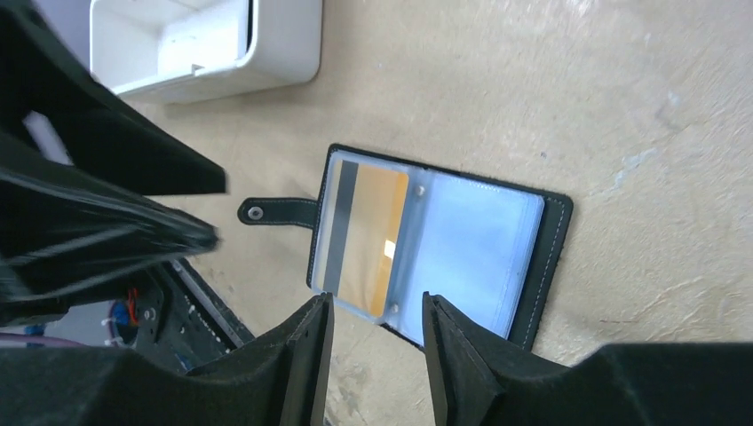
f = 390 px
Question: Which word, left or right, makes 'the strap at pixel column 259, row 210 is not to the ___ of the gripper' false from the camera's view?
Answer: left

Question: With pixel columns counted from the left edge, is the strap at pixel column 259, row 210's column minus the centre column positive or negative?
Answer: negative

